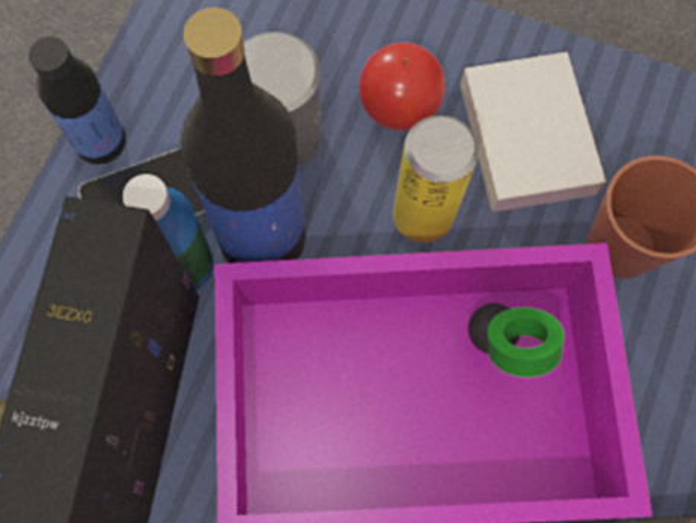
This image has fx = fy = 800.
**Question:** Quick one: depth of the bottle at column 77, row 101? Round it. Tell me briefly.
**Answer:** Roughly 25 inches from the viewpoint.

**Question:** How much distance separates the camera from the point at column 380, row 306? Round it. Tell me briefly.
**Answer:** The camera is 27 inches from the point at column 380, row 306.

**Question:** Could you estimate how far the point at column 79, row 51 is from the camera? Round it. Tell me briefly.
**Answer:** The depth is 61 inches.

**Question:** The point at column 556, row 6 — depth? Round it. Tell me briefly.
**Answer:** Depth: 63 inches.

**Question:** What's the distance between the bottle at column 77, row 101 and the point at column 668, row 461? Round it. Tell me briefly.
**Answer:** I get 22 inches.

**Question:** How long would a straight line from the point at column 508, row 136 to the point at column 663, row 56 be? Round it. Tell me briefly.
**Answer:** It comes to 40 inches.

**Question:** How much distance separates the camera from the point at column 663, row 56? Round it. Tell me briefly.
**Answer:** Close to 62 inches.

